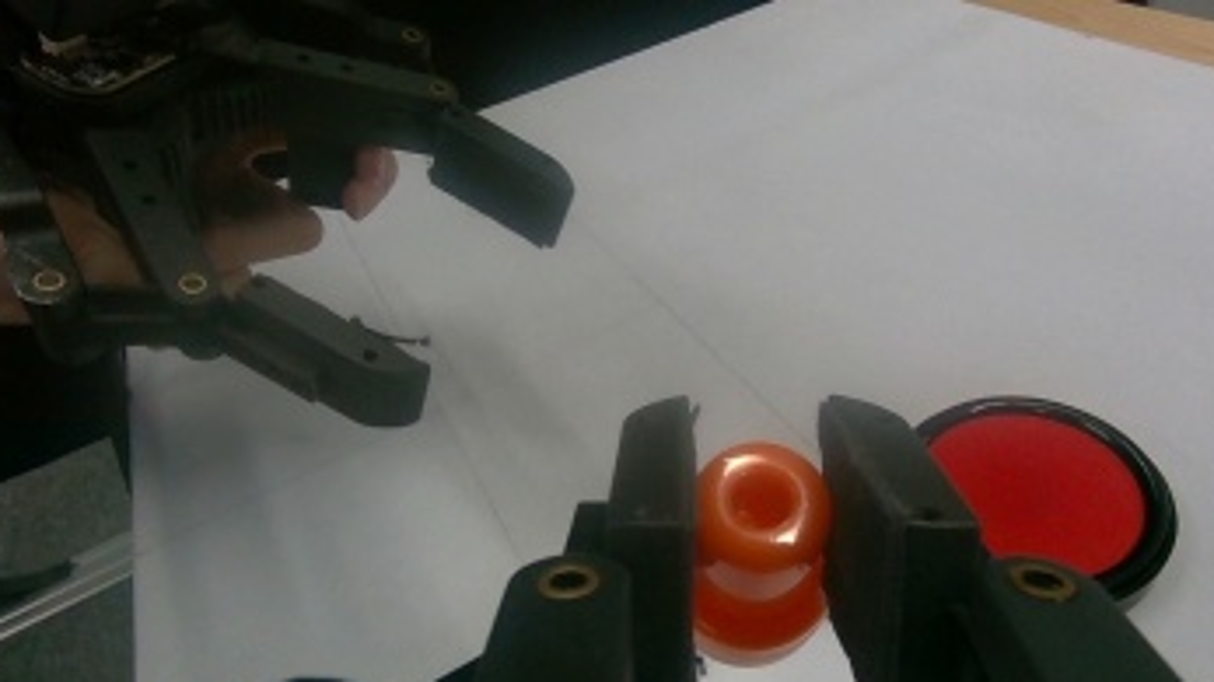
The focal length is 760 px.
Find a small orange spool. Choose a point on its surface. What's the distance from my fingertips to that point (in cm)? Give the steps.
Where the fingertips would meet: at (751, 463), depth ≈ 11.2 cm
Small orange spool: at (760, 491), depth ≈ 9.3 cm
Forward = object depth − fingertip depth = 9.3 − 11.2 = -1.9 cm
Right of the fingertips ≈ 0.0 cm
Down from the fingertips ≈ 0.2 cm
Distance = √(forward² + right² + down²) = √((-1.9)² + 0.0² + 0.2²) = 1.9 cm
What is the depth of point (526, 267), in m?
0.33
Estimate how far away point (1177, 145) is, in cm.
32.1
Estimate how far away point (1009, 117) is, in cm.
35.8
